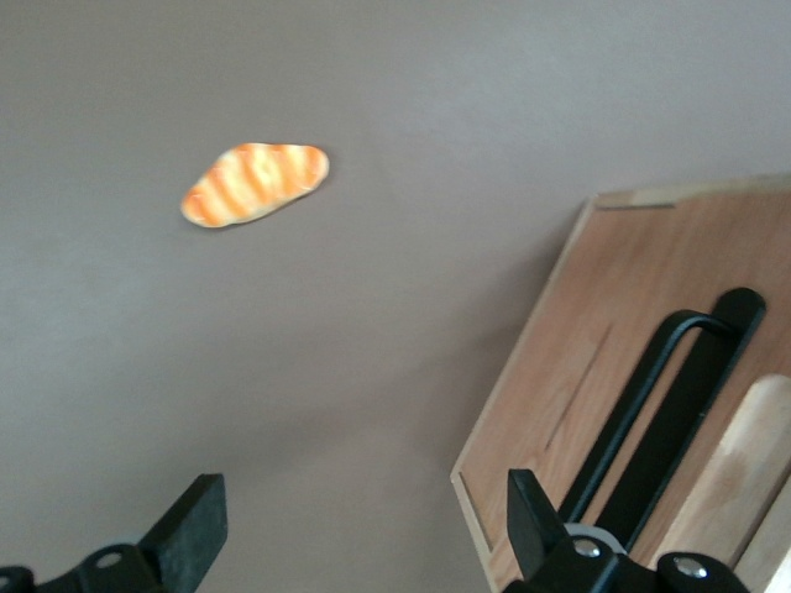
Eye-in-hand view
the roll @ (255, 184) left-right offset - Left 11 cm
up/down move to align with the roll @ (255, 184) (tool frame) - Up 11 cm
fingertip plane to the roll @ (255, 184) - 28 cm
